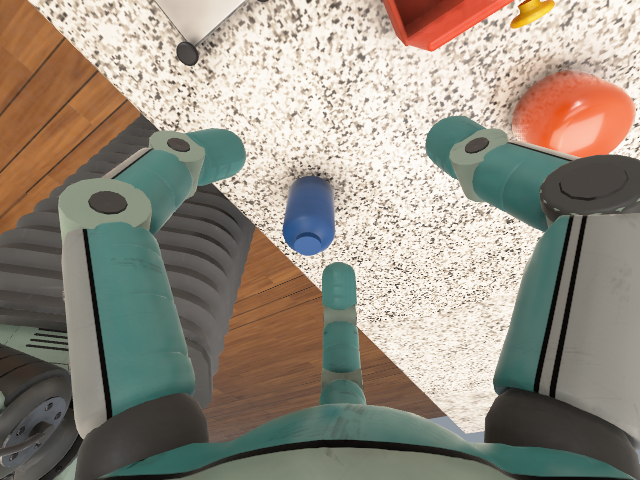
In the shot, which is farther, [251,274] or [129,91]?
[251,274]

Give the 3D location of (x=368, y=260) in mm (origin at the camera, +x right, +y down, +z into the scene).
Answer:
(90, 38, 569)

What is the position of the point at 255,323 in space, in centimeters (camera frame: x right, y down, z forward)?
(-51.0, 66.1, 242.9)

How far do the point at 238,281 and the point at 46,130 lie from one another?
4.342 ft

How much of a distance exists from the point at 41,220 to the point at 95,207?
0.636m

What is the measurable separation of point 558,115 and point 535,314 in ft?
1.181

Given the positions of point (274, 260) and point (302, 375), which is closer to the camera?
point (274, 260)

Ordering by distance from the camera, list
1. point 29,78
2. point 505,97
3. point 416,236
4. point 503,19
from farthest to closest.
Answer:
point 29,78
point 416,236
point 505,97
point 503,19

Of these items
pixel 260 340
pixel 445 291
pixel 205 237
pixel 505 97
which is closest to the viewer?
pixel 505 97

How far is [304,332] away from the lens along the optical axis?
2.507m

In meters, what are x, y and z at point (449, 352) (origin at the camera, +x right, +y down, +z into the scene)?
(0.337, 0.293, 0.798)

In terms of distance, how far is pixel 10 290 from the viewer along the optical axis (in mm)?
435

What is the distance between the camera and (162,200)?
82mm

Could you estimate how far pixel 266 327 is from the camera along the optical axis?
2.466 metres

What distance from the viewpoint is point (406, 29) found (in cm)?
31.0

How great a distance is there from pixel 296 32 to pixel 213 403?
13.530ft

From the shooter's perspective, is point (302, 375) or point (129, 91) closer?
point (129, 91)

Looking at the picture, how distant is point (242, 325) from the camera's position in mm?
2452

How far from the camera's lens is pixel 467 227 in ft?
1.674

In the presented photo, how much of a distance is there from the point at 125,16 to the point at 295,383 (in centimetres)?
335.1

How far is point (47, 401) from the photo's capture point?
0.281 m

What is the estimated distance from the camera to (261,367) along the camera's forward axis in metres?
2.955
